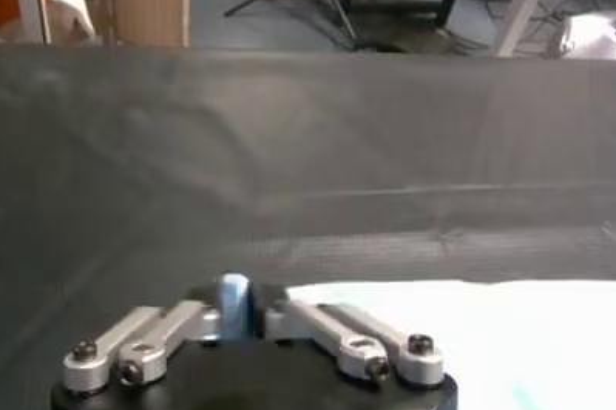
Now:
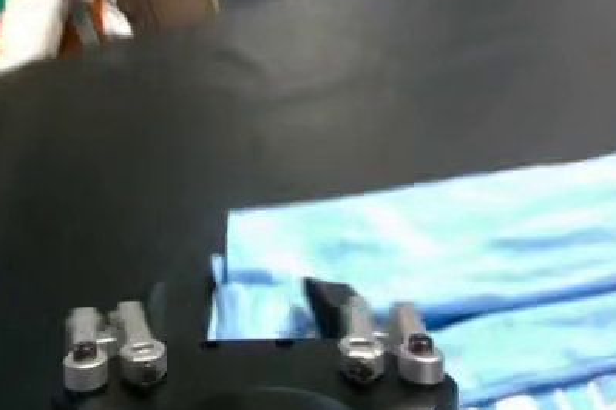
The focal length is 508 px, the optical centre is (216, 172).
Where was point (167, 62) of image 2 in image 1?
[125, 112]
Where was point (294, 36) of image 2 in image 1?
[311, 124]
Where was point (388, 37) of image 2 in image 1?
[441, 170]
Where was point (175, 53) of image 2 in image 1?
[139, 99]
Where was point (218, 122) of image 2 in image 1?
[187, 258]
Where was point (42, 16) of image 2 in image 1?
out of view
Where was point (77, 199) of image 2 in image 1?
out of view
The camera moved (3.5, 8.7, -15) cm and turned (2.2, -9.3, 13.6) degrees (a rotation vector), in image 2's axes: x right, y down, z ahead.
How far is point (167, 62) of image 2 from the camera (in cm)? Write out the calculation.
Same point in image 1: (125, 112)
Lens distortion: small
Corrected for the turn = (125, 112) rotated by (-2.2, 9.3, -13.6) degrees = (199, 145)
Shift in y = 145 − 62 = 83 px
Pixels from centre = 145 − 172 = -27 px
Depth = (focal length × move down − pixels from centre × move ahead) / shift = (508 × 8.7 − (-27) × (-15)) / 83 = (4419.6 − 405) / 83 = 4014.6 / 83 = 48.4 cm
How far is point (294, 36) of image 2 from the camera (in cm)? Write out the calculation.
Same point in image 1: (311, 124)
Lens distortion: small
Corrected for the turn = (311, 124) rotated by (-2.2, 9.3, -13.6) degrees = (386, 110)
Shift in x = 386 − 294 = 92 px
Pixels from centre = 386 − 216 = 170 px
Depth = (focal length × move right − pixels from centre × move ahead) / shift = (508 × 3.5 − 170 × (-15)) / 92 = (1778 − (-2550)) / 92 = 4328 / 92 = 47.0 cm
